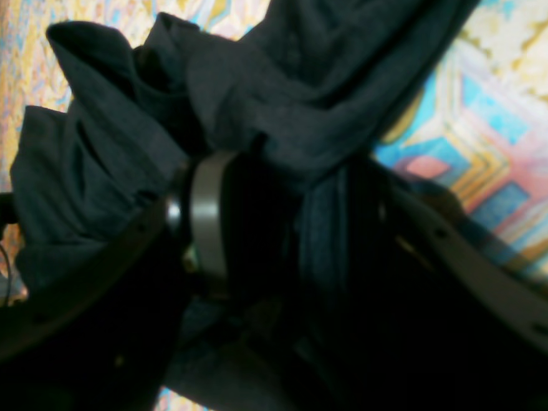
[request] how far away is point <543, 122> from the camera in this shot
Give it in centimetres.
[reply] 8
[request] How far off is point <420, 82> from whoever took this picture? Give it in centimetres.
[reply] 9
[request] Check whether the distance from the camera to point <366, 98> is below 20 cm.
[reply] yep
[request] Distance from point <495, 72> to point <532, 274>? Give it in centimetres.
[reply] 5
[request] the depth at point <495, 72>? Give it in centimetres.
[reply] 8
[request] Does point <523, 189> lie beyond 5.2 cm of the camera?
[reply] yep
